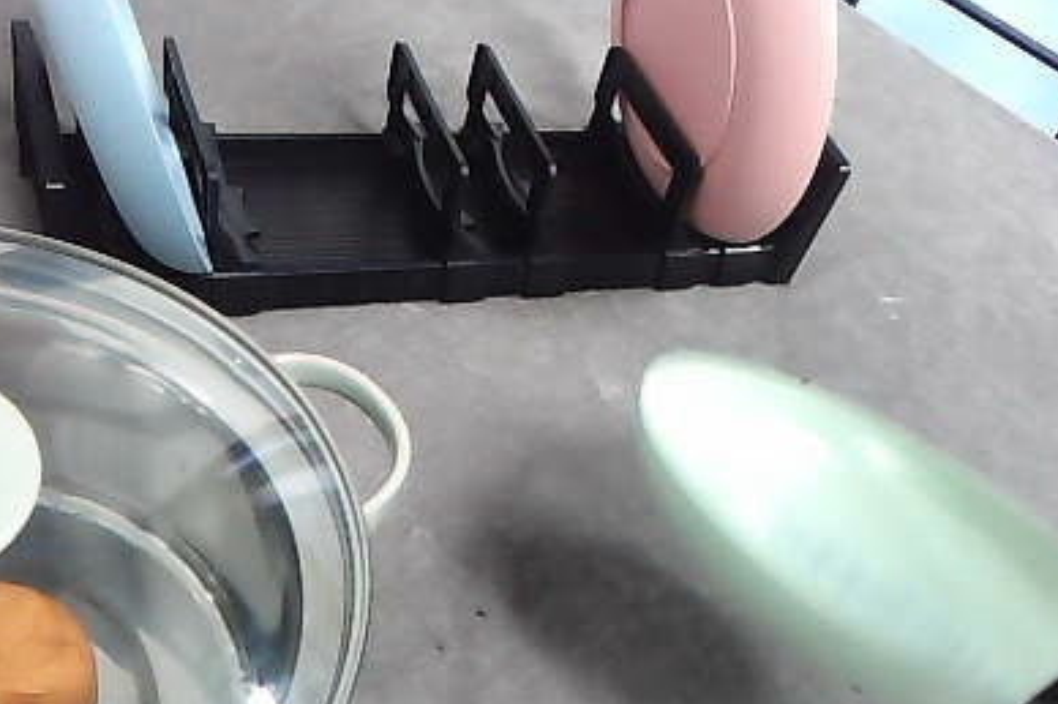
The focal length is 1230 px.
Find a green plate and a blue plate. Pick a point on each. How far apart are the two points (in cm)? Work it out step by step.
Green plate: pixel (890, 563), depth: about 43.7 cm
Blue plate: pixel (94, 45), depth: about 45.7 cm
Difference across the image: about 34.3 cm
Depth difference = 45.7 - 43.7 = 2.0 cm
Straight-line distance = sqrt(difference across the image^2 + depth difference^2) = sqrt(34.3^2 + 2.0^2) = 34.4 cm
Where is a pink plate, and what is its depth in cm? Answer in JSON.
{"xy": [726, 1], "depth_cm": 56.6}
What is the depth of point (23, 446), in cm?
30.4
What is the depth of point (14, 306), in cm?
39.1
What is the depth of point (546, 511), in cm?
56.1
